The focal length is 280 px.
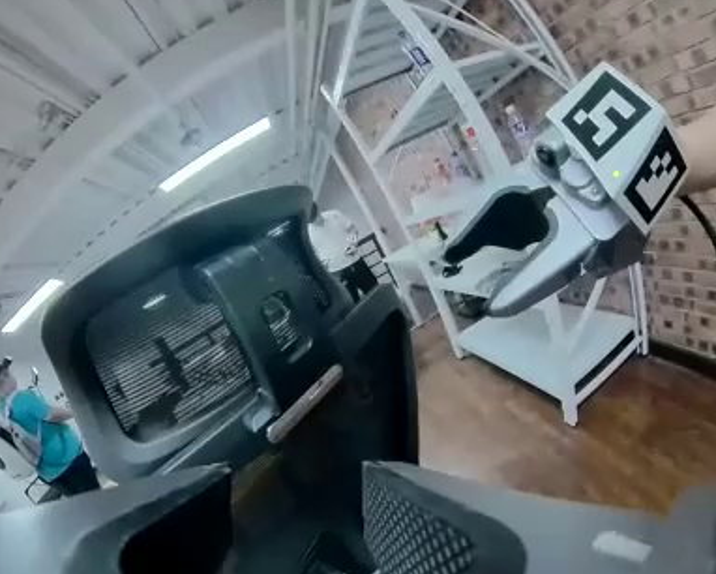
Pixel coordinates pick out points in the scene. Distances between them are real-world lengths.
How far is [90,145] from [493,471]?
10.655ft

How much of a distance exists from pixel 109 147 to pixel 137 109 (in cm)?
38.2

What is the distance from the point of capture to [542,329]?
1566 millimetres

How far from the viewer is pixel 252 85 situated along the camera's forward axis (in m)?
2.656

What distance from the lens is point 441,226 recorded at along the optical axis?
2.372 m

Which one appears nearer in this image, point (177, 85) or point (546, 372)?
point (546, 372)

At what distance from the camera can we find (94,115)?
56.77 inches

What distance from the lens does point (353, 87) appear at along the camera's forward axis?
1.592 metres

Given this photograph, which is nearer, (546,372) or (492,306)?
(492,306)

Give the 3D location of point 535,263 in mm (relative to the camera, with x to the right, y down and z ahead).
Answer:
(130, -20, 201)

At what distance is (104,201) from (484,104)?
3.964 meters

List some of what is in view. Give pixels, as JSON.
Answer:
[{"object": "chair", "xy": [203, 346]}]

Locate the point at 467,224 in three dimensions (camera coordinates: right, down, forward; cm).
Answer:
(10.4, -6.0, 27.0)

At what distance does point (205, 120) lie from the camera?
2722mm

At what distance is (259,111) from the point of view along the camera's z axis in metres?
3.255

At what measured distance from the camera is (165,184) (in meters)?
2.302

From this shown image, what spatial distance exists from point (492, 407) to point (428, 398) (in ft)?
1.532
